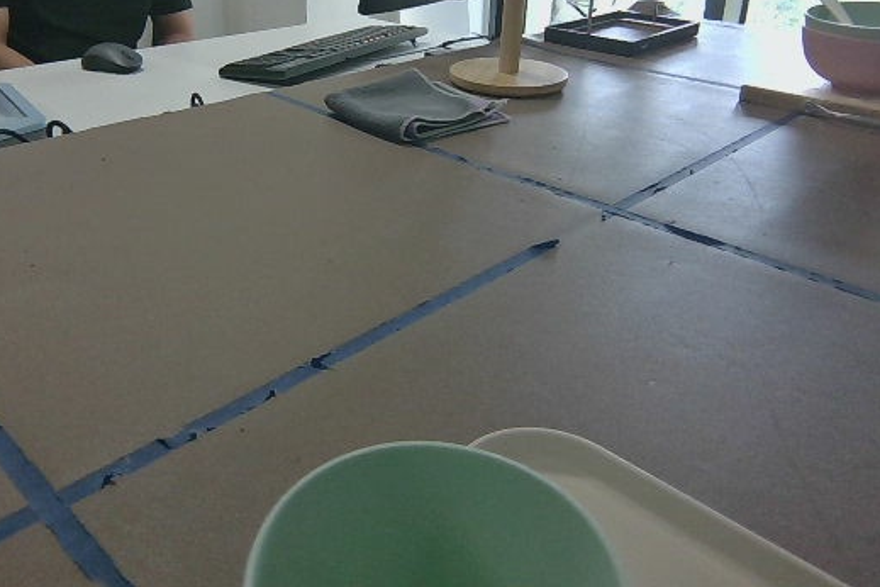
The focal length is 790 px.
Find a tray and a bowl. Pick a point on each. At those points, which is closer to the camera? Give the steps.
Tray: pixel (618, 33), depth ~ 109.7 cm
Bowl: pixel (402, 513), depth ~ 20.9 cm
Compare the depths: 20.9 < 109.7
Closer to the camera: bowl
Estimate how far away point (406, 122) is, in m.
0.67
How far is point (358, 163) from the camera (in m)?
0.62
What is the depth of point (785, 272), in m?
0.46
